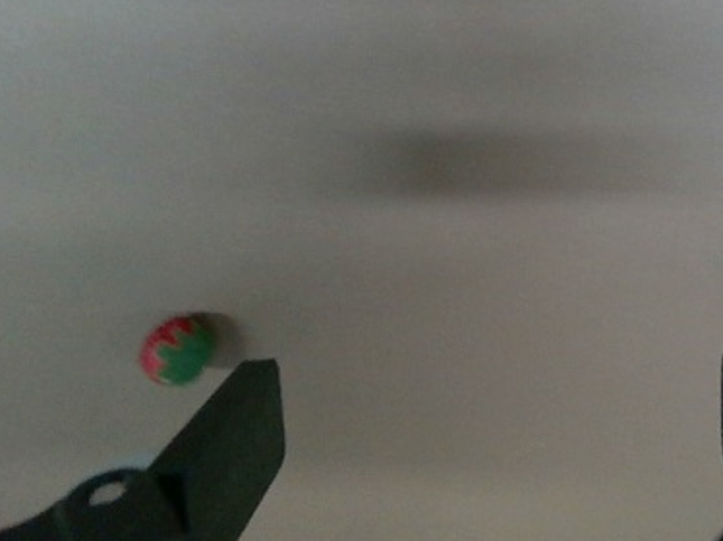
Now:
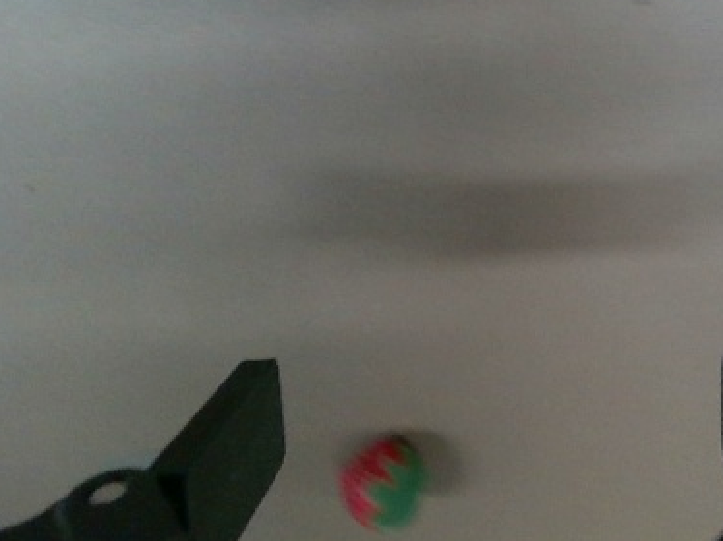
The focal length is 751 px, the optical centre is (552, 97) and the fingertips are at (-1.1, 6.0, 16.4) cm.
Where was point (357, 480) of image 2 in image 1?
[151, 343]
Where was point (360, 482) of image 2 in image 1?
[153, 344]
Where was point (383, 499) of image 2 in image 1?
[167, 357]
